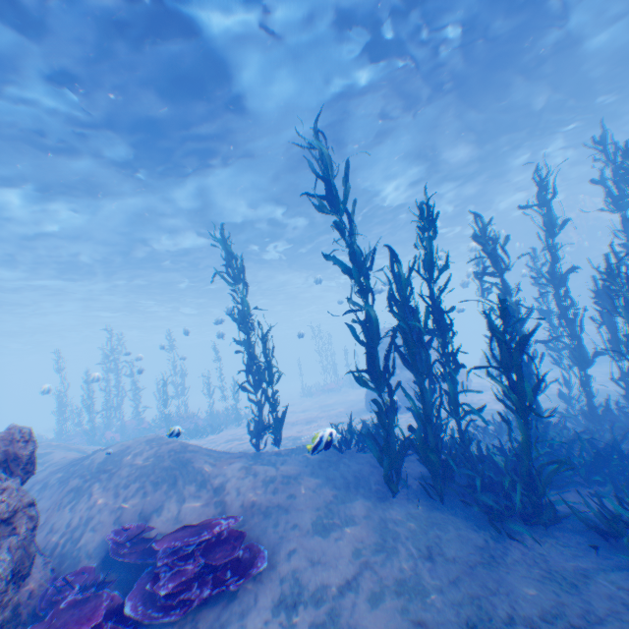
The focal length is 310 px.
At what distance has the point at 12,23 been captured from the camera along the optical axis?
7.86 metres

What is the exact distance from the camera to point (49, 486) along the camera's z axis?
7086mm

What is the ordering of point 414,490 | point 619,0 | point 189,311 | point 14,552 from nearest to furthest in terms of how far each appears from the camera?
point 14,552, point 414,490, point 619,0, point 189,311

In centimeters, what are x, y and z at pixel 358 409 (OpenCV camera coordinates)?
(267, 578, 1917)

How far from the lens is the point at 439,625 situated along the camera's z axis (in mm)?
3543

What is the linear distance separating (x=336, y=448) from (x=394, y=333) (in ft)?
11.1

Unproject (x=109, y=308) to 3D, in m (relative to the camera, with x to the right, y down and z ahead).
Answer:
(-22.93, -0.71, 35.19)

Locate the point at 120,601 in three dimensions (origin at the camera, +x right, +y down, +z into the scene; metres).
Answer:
(-2.82, 4.17, 4.56)

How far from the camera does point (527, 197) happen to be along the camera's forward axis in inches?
920

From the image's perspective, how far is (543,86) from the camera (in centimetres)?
1280

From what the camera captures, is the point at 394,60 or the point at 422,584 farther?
the point at 394,60

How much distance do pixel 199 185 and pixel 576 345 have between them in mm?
16265

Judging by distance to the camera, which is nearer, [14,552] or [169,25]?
[14,552]

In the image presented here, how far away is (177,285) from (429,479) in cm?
2998

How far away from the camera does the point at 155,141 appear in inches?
487

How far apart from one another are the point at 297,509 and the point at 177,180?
14.9 metres

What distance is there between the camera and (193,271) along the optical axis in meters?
27.8

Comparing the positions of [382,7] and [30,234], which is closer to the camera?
[382,7]

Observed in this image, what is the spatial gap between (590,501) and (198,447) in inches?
322

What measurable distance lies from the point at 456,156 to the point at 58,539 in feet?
67.6

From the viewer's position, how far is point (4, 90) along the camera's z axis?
949cm

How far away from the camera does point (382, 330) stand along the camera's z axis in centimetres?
2016

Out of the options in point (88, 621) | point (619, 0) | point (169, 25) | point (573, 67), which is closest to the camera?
point (88, 621)
